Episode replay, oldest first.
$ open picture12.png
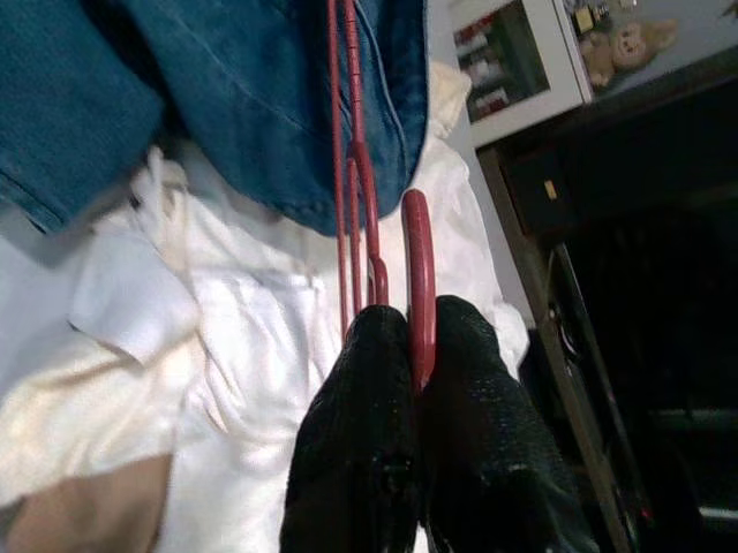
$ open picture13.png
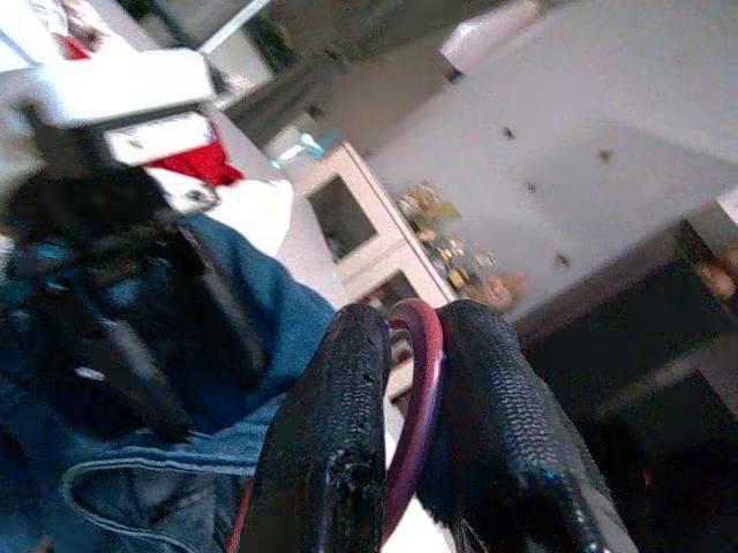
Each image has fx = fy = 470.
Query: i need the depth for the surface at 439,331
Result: approx. 82mm
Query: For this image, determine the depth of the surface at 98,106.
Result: approx. 128mm
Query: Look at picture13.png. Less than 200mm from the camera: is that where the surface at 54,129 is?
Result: yes
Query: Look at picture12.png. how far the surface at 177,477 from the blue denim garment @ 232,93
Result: approx. 195mm
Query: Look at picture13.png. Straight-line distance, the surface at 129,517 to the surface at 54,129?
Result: approx. 164mm
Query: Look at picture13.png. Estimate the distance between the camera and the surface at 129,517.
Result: approx. 200mm
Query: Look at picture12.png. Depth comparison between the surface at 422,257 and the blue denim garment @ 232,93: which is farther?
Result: the blue denim garment @ 232,93
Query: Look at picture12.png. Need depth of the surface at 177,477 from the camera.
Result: approx. 229mm
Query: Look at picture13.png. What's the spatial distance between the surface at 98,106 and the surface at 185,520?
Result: approx. 173mm
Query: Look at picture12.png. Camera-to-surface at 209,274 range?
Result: approx. 263mm
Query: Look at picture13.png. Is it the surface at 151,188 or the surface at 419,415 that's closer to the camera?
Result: the surface at 419,415
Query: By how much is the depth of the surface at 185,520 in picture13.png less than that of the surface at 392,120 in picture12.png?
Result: 66mm
